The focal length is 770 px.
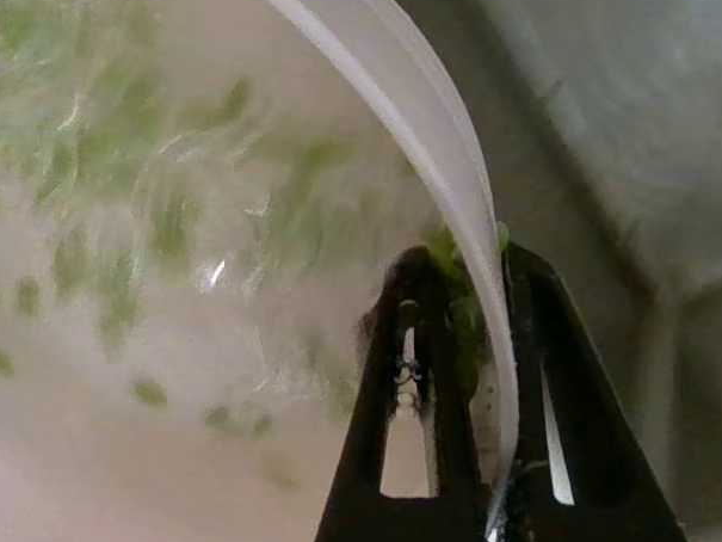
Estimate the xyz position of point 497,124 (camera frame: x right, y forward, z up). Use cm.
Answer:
(7.7, 43.1, 8.2)

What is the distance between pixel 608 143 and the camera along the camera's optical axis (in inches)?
16.29

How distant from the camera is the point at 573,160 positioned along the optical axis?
427 mm

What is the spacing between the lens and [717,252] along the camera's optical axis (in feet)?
1.352

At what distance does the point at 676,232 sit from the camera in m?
0.417

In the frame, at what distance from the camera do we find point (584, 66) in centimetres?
40.3

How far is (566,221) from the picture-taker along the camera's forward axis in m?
0.441

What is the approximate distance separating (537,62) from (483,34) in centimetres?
3.3

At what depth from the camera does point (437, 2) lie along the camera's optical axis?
1.365 feet

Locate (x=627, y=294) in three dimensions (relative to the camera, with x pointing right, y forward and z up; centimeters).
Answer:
(15.7, 44.3, -1.4)

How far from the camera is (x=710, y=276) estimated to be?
419mm

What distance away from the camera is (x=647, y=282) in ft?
1.434

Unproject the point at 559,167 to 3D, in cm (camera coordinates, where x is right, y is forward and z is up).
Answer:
(11.3, 43.2, 5.8)
